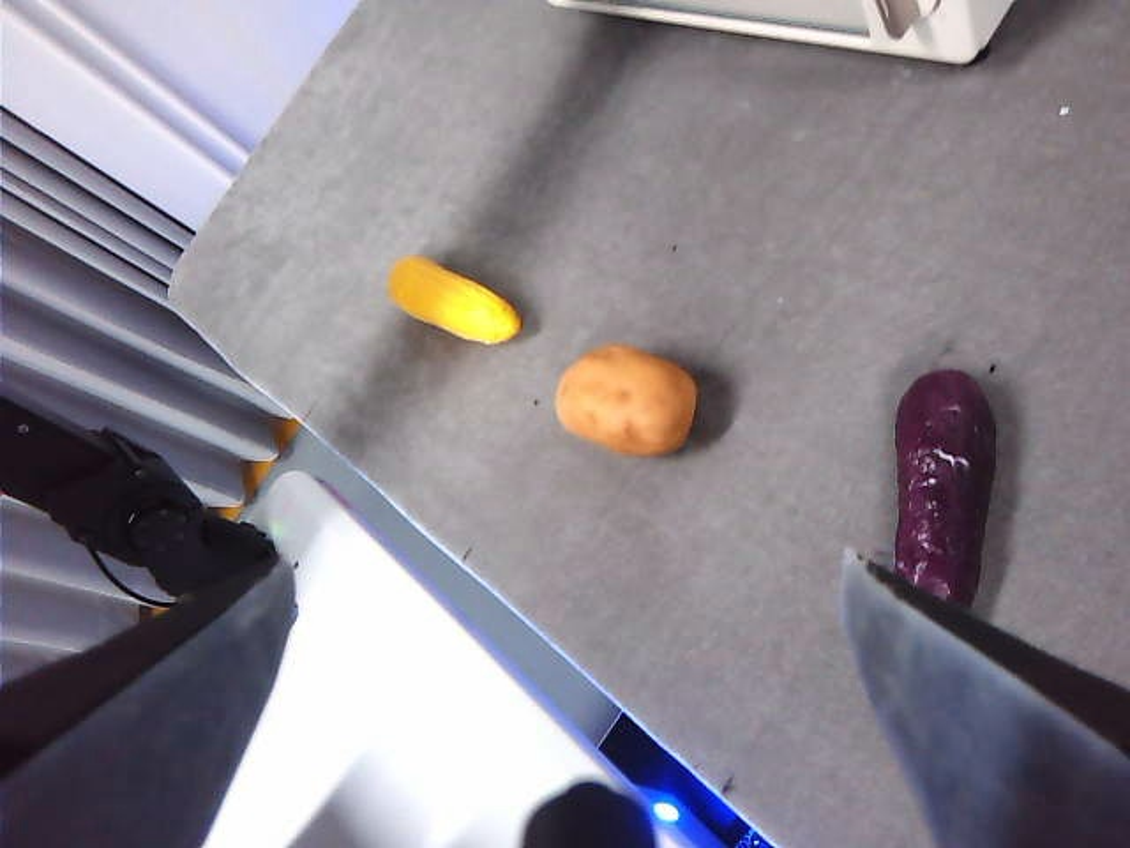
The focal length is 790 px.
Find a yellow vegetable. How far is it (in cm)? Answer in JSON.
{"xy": [449, 301], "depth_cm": 57.6}
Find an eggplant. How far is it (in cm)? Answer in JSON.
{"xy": [943, 419], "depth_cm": 37.5}
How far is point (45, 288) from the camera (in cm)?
137.2
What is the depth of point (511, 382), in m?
0.57
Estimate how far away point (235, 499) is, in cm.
184.2
